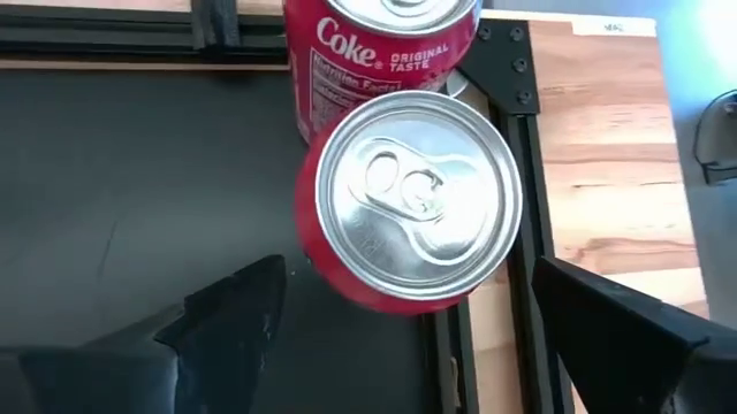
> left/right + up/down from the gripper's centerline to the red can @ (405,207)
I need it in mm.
left: 2 / up: 21
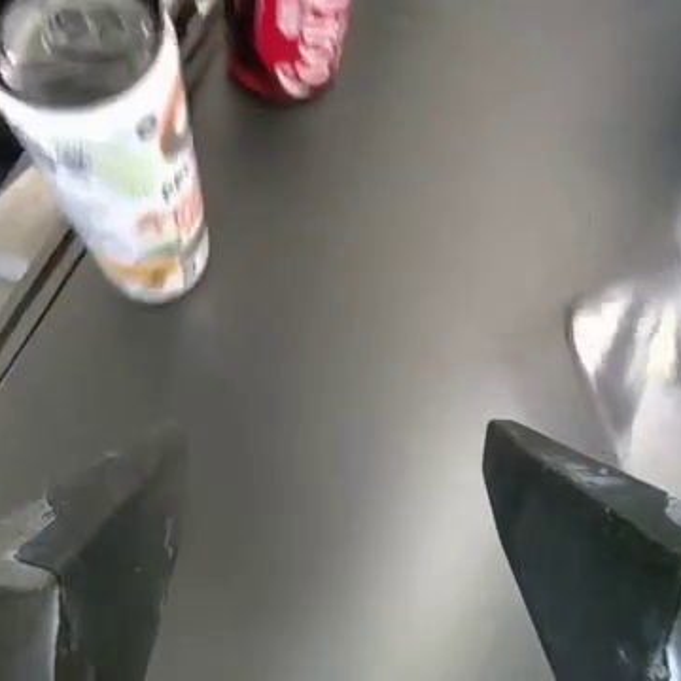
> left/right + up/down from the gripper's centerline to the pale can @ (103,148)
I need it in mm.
left: 63 / up: 46
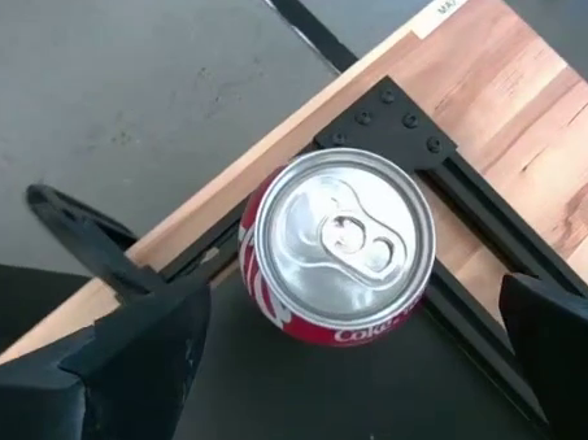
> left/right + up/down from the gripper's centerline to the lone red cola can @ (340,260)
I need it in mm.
left: 3 / up: 3
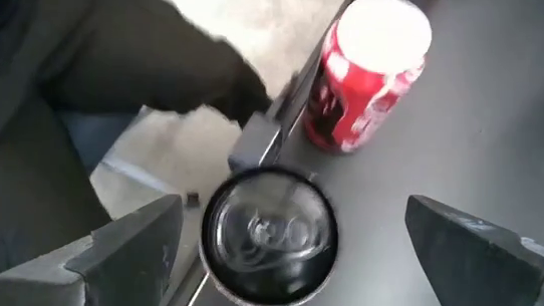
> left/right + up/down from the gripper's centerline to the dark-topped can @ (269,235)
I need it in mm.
left: 8 / down: 16
